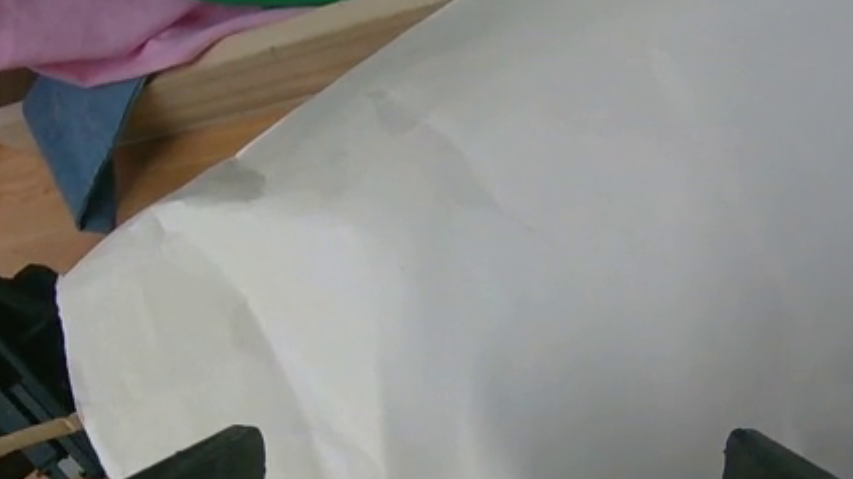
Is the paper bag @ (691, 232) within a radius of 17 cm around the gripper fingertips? Yep
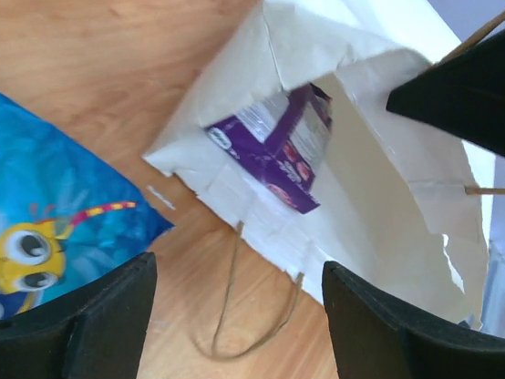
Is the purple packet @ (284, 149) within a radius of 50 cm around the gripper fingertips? Yep
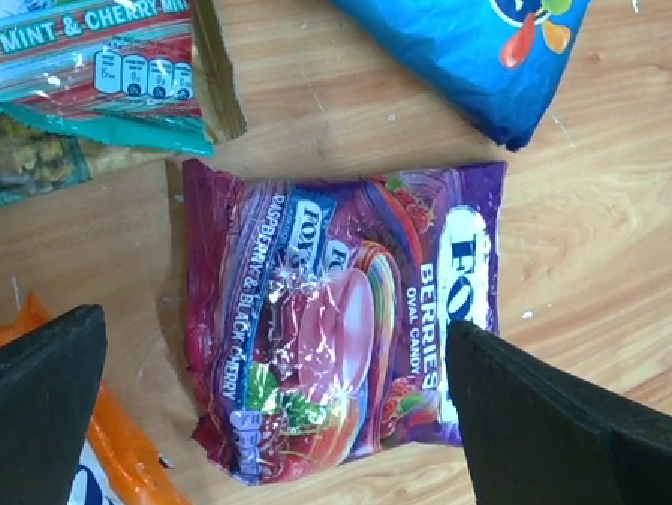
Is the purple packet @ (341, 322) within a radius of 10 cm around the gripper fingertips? Yep
